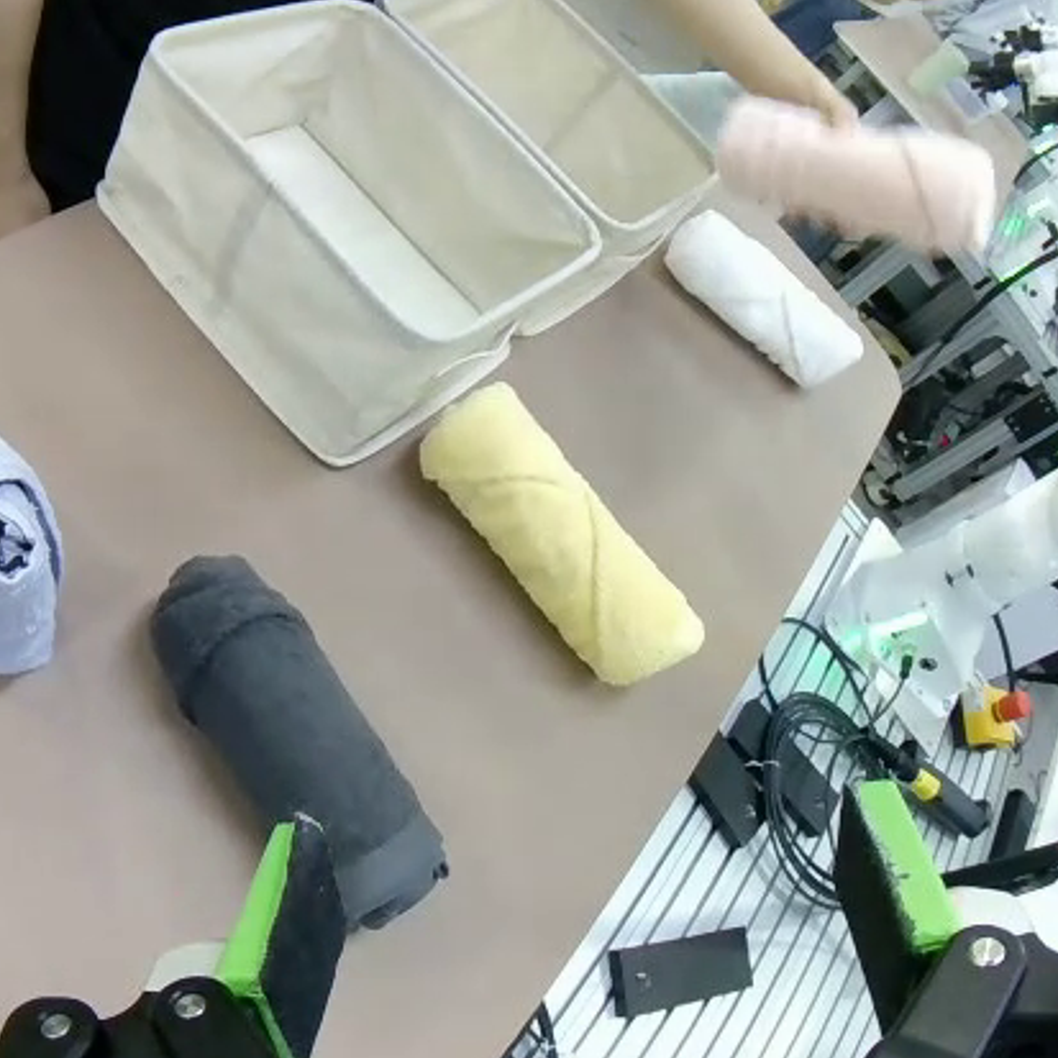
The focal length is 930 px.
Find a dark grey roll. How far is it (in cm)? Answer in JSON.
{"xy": [254, 682], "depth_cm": 44.3}
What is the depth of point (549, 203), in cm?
63.1
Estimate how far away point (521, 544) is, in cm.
59.6
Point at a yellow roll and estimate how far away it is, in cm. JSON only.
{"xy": [603, 593], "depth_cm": 58.9}
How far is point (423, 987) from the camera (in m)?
0.493
